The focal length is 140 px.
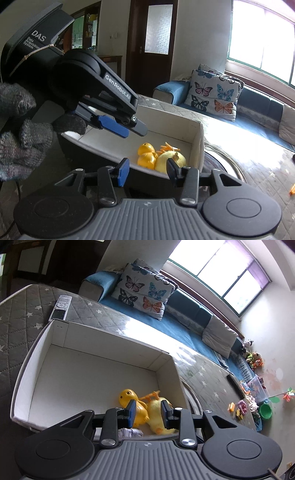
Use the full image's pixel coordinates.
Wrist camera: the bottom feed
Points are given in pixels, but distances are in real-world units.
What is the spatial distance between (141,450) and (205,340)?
196.9cm

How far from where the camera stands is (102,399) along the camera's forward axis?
0.234 meters

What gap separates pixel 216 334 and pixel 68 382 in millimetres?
2014

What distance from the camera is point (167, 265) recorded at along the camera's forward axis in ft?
5.749

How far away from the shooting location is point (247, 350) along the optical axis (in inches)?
79.30

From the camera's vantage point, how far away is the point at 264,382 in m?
1.591

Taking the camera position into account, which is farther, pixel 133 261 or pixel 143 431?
pixel 133 261

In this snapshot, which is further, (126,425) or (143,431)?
(143,431)

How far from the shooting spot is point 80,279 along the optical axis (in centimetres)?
146.4

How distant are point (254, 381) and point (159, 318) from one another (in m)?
1.628

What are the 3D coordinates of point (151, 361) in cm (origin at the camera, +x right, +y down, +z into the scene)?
(0.5, -2.0, 32.2)

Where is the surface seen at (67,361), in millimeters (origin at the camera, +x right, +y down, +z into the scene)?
(-159, -16, 233)

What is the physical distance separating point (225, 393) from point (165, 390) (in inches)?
14.32

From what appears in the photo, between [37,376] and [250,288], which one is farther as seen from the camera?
[250,288]

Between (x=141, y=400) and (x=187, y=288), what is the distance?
6.956ft

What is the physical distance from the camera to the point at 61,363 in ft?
0.737

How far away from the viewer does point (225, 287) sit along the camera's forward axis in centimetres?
205.0

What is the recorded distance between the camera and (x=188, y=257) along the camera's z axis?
173.3 cm

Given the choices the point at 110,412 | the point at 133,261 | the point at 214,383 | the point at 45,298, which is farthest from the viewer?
the point at 133,261

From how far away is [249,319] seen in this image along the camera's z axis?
216.5cm

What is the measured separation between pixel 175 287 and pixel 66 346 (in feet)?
5.083

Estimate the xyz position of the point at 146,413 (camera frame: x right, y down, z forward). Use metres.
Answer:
(-0.003, 0.074, 0.223)

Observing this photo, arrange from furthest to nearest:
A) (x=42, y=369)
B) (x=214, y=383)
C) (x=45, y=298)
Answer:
(x=214, y=383) → (x=45, y=298) → (x=42, y=369)
